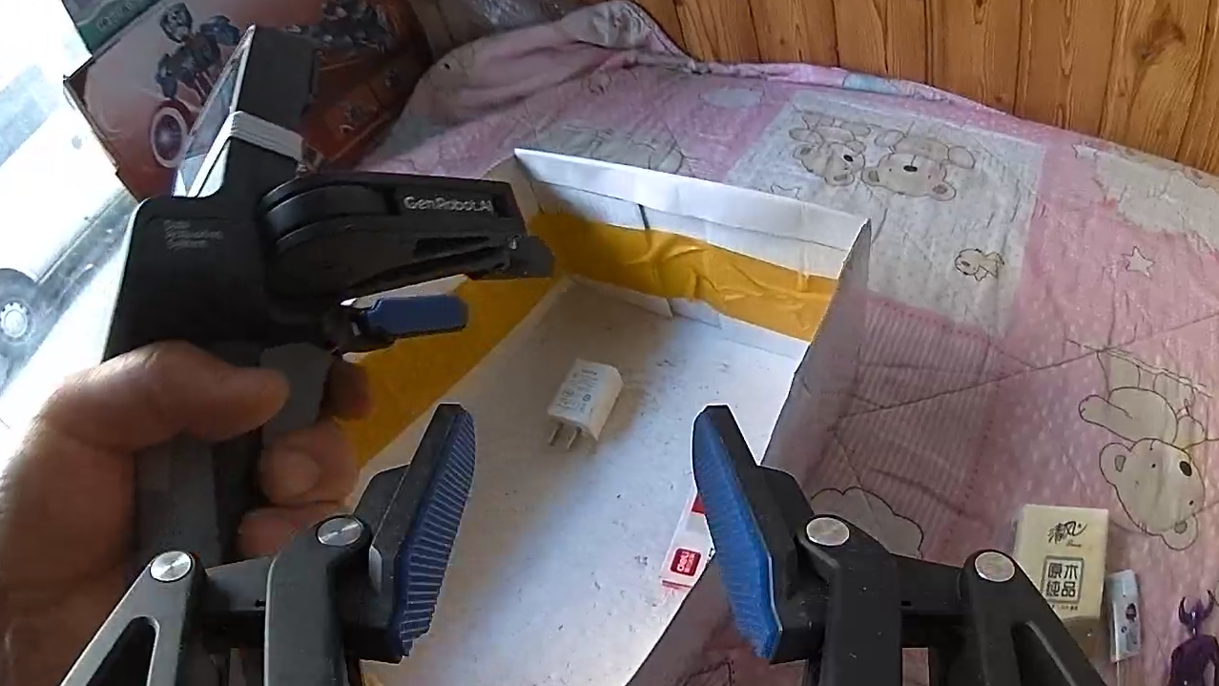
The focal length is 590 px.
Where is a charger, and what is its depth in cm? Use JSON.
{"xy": [582, 404], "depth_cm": 33.6}
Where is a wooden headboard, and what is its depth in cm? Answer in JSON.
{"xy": [1010, 1], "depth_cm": 35.7}
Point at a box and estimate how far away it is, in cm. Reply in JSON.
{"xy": [677, 202], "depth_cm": 30.0}
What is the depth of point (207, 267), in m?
0.116
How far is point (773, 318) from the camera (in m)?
0.321
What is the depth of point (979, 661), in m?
0.047
